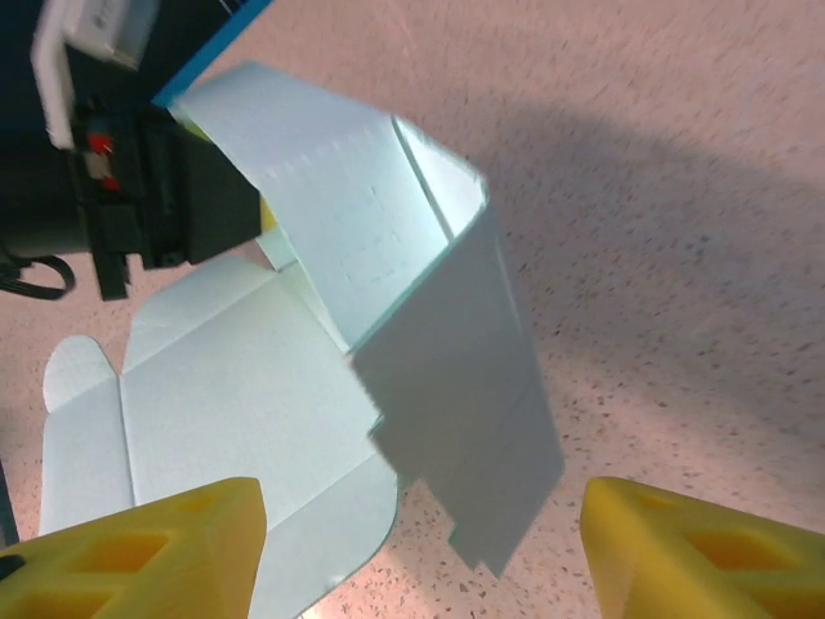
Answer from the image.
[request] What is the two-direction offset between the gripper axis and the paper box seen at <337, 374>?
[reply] left by 3.5 cm and down by 4.6 cm
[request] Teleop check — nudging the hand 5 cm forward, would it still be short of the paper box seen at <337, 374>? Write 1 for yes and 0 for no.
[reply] 1
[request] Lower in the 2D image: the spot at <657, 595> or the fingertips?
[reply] the spot at <657, 595>
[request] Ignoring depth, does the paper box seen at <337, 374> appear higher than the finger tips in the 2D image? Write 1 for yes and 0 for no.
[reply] 1
